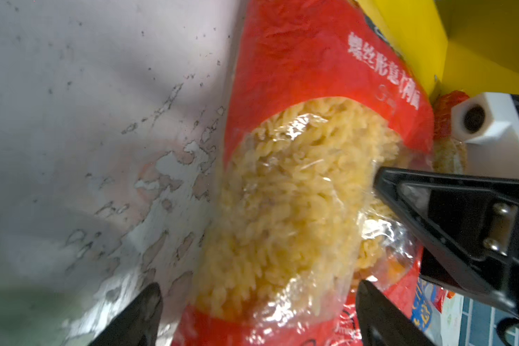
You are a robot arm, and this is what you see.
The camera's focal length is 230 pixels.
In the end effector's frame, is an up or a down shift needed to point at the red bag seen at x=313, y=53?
up

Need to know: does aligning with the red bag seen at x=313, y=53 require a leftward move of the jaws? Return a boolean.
false

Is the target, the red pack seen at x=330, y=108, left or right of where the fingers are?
right

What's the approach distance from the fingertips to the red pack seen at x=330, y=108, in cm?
5.2 cm

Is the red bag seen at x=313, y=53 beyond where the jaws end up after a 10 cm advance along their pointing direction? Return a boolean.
false

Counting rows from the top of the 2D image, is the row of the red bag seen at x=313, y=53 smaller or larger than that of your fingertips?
smaller

